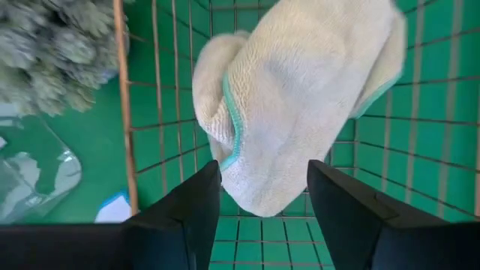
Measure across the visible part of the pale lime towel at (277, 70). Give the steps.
True size ≈ 12.3 cm
Edge pixels: (234, 33), (342, 126)
Size in the image = √((342 − 234)² + (126 − 33)²) = 143 px
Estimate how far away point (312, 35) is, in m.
0.158
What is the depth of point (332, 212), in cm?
8.2
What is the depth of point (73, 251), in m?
0.035
